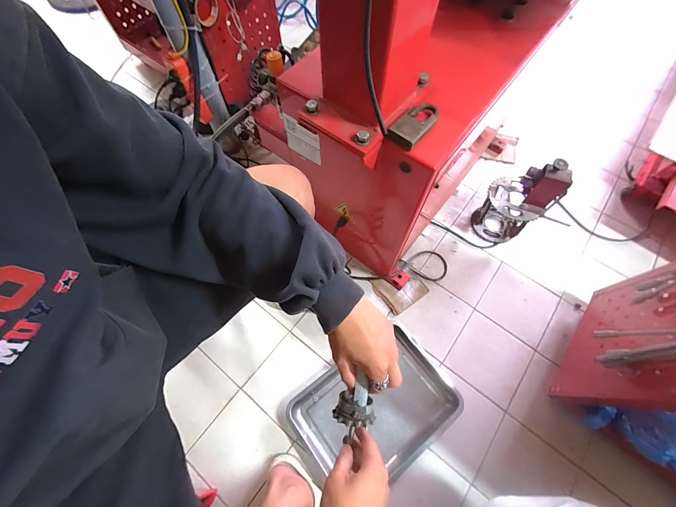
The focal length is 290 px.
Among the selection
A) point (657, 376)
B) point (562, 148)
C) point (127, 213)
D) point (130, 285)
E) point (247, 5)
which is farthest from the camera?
point (562, 148)

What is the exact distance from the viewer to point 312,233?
32.5 cm

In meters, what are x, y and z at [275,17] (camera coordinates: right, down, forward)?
(-0.254, -0.953, 1.171)

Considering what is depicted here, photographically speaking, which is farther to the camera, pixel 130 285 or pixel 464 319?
pixel 464 319

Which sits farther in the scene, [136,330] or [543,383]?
[543,383]

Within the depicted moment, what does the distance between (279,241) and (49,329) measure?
22.3 centimetres

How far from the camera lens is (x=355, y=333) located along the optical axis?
1.135 feet

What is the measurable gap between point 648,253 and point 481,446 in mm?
975

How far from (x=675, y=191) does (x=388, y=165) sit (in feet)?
3.653

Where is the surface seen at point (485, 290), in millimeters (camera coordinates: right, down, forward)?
(481, 120, 947)

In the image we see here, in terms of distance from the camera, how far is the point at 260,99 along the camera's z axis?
1.986 ft

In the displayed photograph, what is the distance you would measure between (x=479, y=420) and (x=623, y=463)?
13.44 inches

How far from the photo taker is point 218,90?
100.8cm

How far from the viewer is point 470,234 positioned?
3.432 feet

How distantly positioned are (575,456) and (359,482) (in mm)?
837

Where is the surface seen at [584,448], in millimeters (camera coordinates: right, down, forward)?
(663, 525, 779)

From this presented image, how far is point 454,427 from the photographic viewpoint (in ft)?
2.604

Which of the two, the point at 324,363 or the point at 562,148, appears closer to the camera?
the point at 324,363

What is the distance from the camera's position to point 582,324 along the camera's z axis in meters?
0.860

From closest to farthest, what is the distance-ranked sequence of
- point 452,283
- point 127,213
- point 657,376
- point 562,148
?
point 127,213 < point 657,376 < point 452,283 < point 562,148

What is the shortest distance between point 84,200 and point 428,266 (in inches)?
35.67

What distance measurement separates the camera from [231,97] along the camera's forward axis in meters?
1.226

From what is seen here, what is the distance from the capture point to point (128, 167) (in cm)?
26.0
